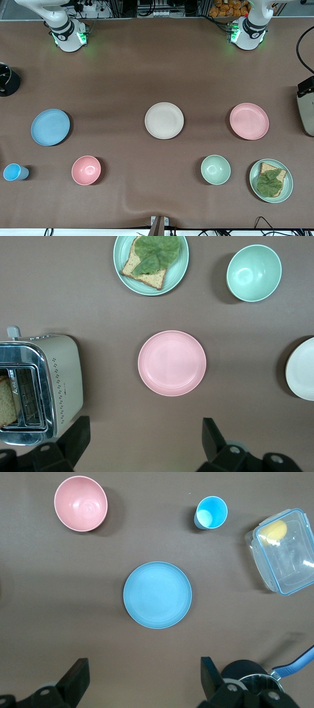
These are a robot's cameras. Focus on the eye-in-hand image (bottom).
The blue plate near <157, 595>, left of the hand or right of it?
Right
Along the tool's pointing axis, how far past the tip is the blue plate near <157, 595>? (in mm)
408 mm
